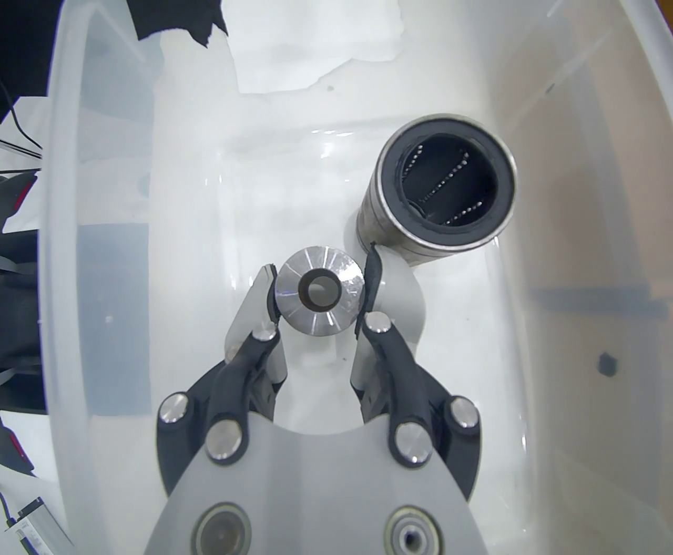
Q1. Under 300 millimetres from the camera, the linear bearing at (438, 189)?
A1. Yes.

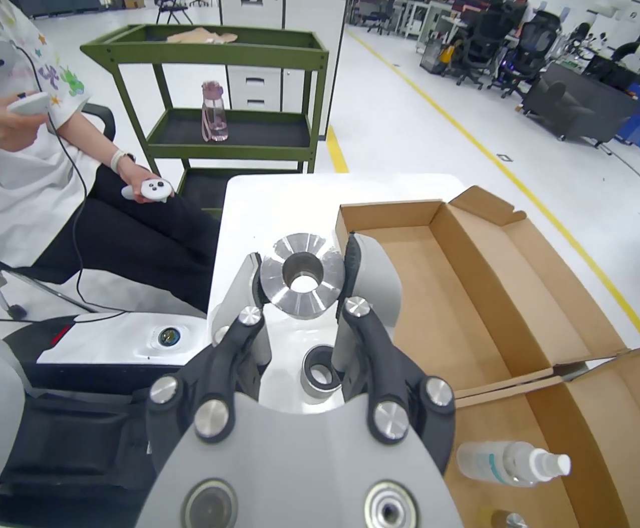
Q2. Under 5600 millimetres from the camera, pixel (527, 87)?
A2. Yes.

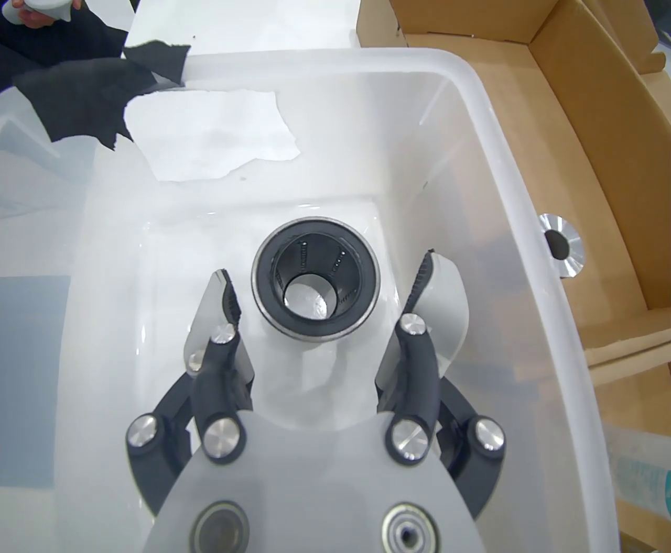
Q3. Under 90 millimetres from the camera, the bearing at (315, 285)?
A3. No.

